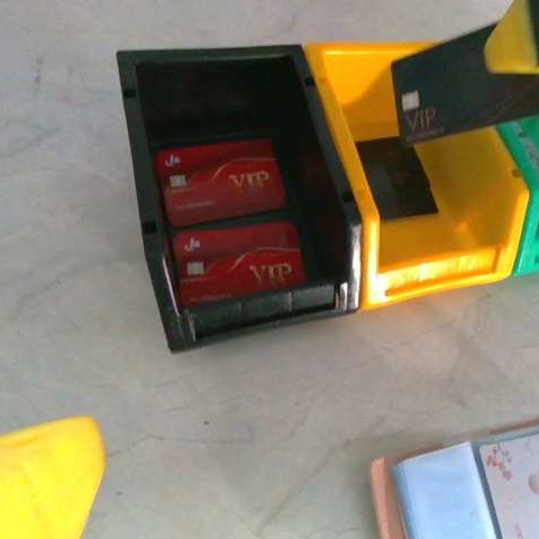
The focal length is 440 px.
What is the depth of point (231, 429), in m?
0.273
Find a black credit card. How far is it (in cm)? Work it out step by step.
Position in the image: (449, 94)
Edge pixels: (455, 39), (475, 129)
Size in pixels = √((475 - 455)² + (129 - 39)²) = 92 px
True size ≈ 5.4 cm
Depth = focal length × true size / size in pixels = 440 × 5.4 / 92 = 25.8 cm
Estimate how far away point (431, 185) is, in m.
0.370
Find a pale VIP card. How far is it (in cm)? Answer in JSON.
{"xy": [529, 513], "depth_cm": 27.9}
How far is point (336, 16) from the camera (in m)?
0.434
